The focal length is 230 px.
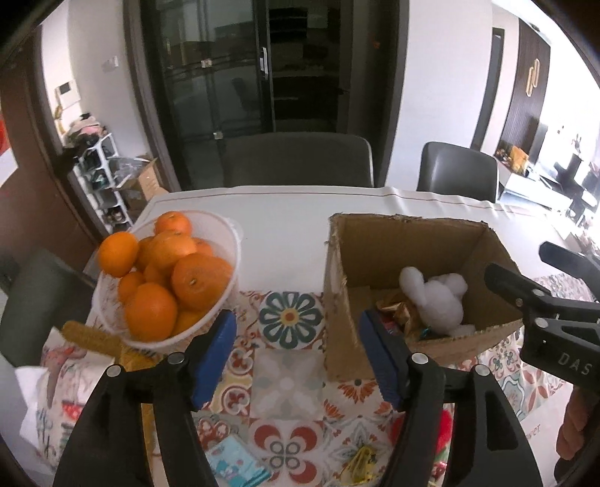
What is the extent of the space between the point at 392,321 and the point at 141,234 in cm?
44.9

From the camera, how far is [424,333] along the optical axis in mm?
271

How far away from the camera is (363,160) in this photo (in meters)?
0.514

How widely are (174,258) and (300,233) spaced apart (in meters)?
0.243

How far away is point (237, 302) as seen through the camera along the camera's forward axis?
34.7 cm

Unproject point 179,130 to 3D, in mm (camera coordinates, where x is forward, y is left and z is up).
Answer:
(1234, 793, 835)

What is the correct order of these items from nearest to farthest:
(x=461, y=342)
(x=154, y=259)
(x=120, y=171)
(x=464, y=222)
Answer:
(x=461, y=342), (x=464, y=222), (x=154, y=259), (x=120, y=171)

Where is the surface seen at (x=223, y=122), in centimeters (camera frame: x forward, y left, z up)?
(122.1, 46.5, 83.3)

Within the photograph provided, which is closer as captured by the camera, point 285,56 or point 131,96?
point 131,96

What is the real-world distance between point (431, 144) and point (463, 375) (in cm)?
67.6

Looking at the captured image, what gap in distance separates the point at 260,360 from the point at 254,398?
0.181 ft

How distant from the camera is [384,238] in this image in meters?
0.258

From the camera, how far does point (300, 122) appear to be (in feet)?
8.195

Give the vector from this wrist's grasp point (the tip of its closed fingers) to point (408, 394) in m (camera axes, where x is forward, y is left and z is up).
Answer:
(-0.069, -0.038, -0.013)

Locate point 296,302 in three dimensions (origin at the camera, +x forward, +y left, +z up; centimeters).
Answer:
(34.6, 0.1, -7.2)

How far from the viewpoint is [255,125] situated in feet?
4.108

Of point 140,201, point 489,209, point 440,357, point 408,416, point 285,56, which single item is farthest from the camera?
point 285,56

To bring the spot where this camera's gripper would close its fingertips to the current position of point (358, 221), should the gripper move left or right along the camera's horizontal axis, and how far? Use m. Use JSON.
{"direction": "right", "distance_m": 0.066}

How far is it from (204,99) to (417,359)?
1545mm

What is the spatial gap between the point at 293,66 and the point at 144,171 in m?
2.360

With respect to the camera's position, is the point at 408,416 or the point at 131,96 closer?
the point at 408,416

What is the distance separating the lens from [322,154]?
51.4cm

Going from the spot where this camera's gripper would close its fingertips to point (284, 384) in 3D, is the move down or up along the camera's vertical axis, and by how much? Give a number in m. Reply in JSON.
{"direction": "down", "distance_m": 0.133}

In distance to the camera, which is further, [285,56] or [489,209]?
[285,56]

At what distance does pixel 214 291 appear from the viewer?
0.254 meters

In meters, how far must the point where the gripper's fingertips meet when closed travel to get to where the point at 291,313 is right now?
0.209

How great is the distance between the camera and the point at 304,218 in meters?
0.469
